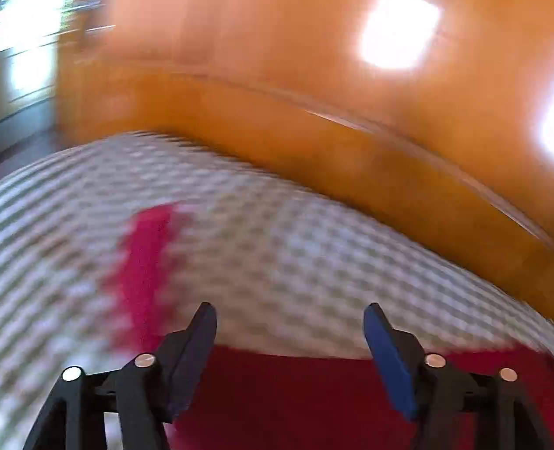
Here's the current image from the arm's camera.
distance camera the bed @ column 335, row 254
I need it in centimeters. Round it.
Roughly 34 cm.
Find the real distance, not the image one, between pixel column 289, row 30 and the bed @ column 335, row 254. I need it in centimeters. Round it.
Roughly 38 cm.
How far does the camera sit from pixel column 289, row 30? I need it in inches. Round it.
Roughly 15 in.
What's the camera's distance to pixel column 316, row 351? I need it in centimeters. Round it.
Roughly 23 cm.
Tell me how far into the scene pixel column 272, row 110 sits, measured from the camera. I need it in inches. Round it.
Roughly 18 in.
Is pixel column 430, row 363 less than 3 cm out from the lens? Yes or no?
No.
